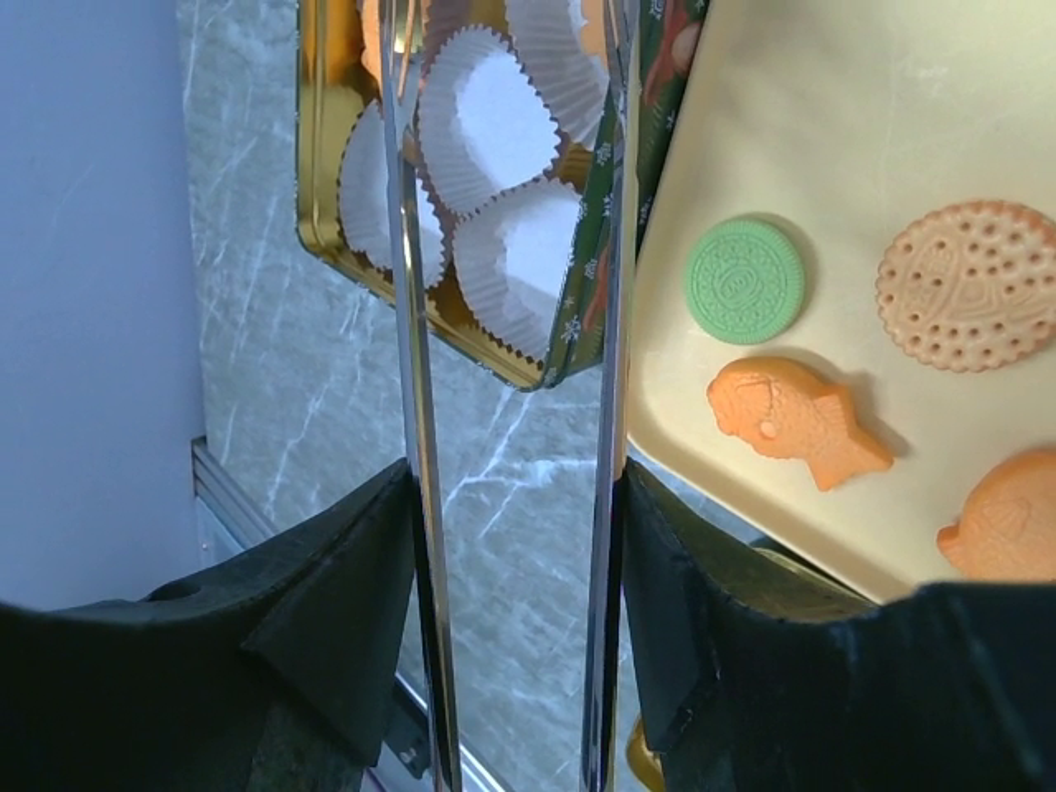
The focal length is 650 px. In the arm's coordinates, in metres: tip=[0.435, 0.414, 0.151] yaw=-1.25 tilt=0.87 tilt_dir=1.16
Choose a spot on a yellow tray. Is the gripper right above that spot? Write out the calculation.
Yellow tray: at (837, 119)
Going straight down, the gripper lands at: (737, 365)
Error right in the picture ≈ 0.019 m
Error up in the picture ≈ 0.080 m
Picture right, in the arm's axes = (cos(yaw), sin(yaw)) = (cos(-1.25), sin(-1.25)) = (0.315, -0.949)
Picture up, in the arm's axes = (-sin(yaw), cos(yaw)) = (0.949, 0.315)
Move = error right × picture right + error up × picture up = 0.019 × (0.315, -0.949) + 0.080 × (0.949, 0.315) = (0.082, 0.007) m
New position = tip + move = (0.435, 0.414) + (0.082, 0.007) = (0.517, 0.421) m
Length of the move = √(0.082² + 0.007²) = 0.082 m
Lined up (within 0.02 m)? 0.082 ≥ 0.02, so no
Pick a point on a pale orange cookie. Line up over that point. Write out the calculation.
Pale orange cookie: at (966, 284)
Going straight down, the gripper lands at: (737, 365)
Error right in the picture ≈ 0.063 m
Error up in the picture ≈ 0.035 m
Picture right, in the arm's axes = (cos(yaw), sin(yaw)) = (cos(-1.25), sin(-1.25)) = (0.315, -0.949)
Picture up, in the arm's axes = (-sin(yaw), cos(yaw)) = (0.949, 0.315)
Move = error right × picture right + error up × picture up = 0.063 × (0.315, -0.949) + 0.035 × (0.949, 0.315) = (0.053, -0.049) m
New position = tip + move = (0.435, 0.414) + (0.053, -0.049) = (0.488, 0.365) m
Length of the move = √(0.053² + (-0.049)²) = 0.072 m
Lined up to begin with (within 0.02 m)? 0.072 ≥ 0.02, so no
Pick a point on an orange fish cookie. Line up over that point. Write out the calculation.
Orange fish cookie: at (771, 403)
Going straight down, the gripper lands at: (737, 365)
Error right in the picture ≈ 0.014 m
Error up in the picture ≈ -0.011 m
Picture right, in the arm's axes = (cos(yaw), sin(yaw)) = (cos(-1.25), sin(-1.25)) = (0.315, -0.949)
Picture up, in the arm's axes = (-sin(yaw), cos(yaw)) = (0.949, 0.315)
Move = error right × picture right + error up × picture up = 0.014 × (0.315, -0.949) + (-0.011) × (0.949, 0.315) = (-0.006, -0.017) m
New position = tip + move = (0.435, 0.414) + (-0.006, -0.017) = (0.429, 0.397) m
Length of the move = √((-0.006)² + (-0.017)²) = 0.018 m
Lined up to begin with (within 0.02 m)? 0.018 < 0.02, so yes
